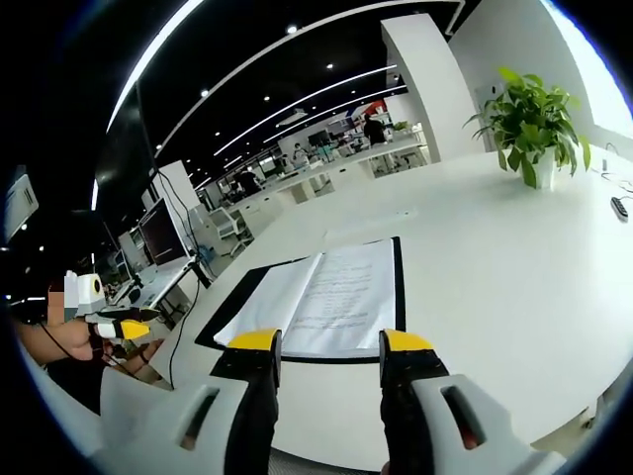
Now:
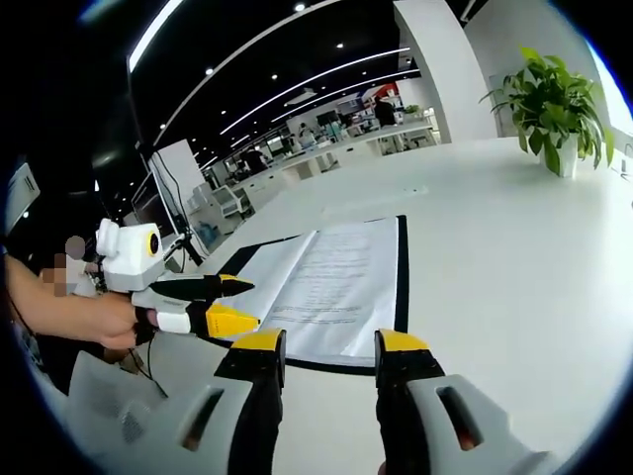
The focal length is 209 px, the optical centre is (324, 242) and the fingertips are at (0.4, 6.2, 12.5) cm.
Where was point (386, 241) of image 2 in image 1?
[384, 260]
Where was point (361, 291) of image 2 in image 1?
[367, 301]
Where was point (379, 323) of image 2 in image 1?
[383, 324]
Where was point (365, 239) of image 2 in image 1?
[366, 259]
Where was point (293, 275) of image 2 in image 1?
[307, 292]
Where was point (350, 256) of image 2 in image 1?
[355, 274]
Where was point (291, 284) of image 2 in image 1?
[307, 299]
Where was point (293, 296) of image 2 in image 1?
[310, 308]
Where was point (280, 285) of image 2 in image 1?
[297, 301]
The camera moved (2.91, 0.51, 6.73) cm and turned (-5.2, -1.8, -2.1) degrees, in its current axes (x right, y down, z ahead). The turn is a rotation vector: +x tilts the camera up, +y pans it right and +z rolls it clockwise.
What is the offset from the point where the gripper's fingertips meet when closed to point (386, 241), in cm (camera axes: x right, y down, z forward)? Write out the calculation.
Match in image 1: (384, 260)
Lens distortion: small
Corrected for the turn = (384, 260) rotated by (5.2, 1.8, 2.1) degrees = (391, 243)
Disparity in x = 391 - 386 = 5 px, too small to triangulate
Depth by eye ≈ 34.5 cm
Right of the camera ≈ 10.4 cm
Down from the camera ≈ 0.0 cm
From the fingertips = (right, down, depth) - fingertips = (10.4, 0.0, 34.5) - (0.4, 6.2, 12.5) = (10.0, -6.2, 22.0) cm
Between the fingers? no
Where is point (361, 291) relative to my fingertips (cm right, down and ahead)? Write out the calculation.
Match in image 1: (367, 301)
Lens distortion: too large to triangulate
Depth by eye ≈ 26.4 cm
Right of the camera ≈ 4.8 cm
Down from the camera ≈ 6.4 cm
From the fingertips = (right, down, depth) - fingertips = (4.8, 6.4, 26.4) - (0.4, 6.2, 12.5) = (4.4, 0.2, 13.9) cm
Between the fingers? no
